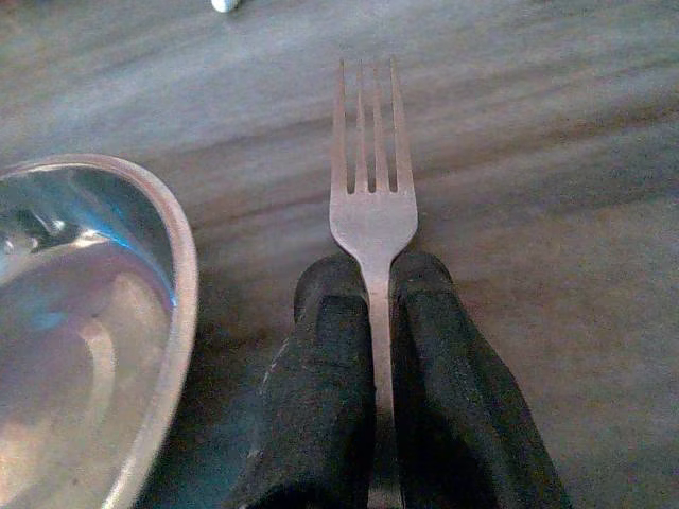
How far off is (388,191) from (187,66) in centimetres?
13.3

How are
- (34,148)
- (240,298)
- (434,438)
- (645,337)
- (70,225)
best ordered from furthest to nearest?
(34,148), (70,225), (240,298), (645,337), (434,438)

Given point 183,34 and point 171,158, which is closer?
point 171,158

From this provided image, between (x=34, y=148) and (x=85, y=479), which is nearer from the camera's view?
(x=85, y=479)

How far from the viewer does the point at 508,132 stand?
122 mm

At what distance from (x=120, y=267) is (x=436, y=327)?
102mm

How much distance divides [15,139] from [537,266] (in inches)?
9.01

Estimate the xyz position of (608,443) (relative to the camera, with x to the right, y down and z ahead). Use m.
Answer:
(0.047, 0.034, 0.073)

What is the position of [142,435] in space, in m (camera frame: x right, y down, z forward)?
(-0.032, 0.031, 0.070)

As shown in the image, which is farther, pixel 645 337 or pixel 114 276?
pixel 114 276

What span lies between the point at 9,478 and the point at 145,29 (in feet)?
0.721

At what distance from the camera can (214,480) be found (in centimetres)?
8.4

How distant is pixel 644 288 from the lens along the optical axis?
0.290 ft

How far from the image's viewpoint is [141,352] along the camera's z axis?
11.2 cm

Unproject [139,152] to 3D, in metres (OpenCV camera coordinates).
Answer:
(-0.077, -0.037, 0.165)

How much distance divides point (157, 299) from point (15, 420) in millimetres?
46

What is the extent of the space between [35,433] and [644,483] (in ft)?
0.437

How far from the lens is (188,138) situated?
16.2 cm

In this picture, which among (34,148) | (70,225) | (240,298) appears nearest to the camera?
(240,298)

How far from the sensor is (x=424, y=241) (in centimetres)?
10.4

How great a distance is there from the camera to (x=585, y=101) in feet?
0.399

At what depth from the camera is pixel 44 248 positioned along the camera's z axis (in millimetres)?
135

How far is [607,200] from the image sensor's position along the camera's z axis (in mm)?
102
